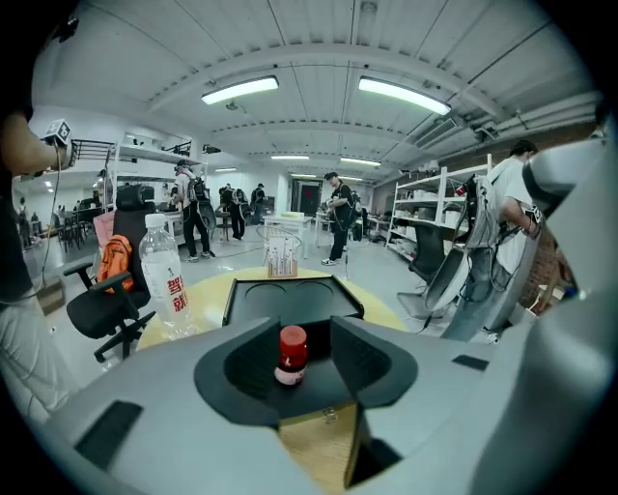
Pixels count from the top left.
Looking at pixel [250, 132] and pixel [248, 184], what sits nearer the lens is pixel [250, 132].
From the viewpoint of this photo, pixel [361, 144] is 3.51 meters away.
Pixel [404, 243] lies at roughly 3.32 meters from the camera.
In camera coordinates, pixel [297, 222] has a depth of 1.92 meters.
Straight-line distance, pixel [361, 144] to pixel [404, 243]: 2.98 meters.
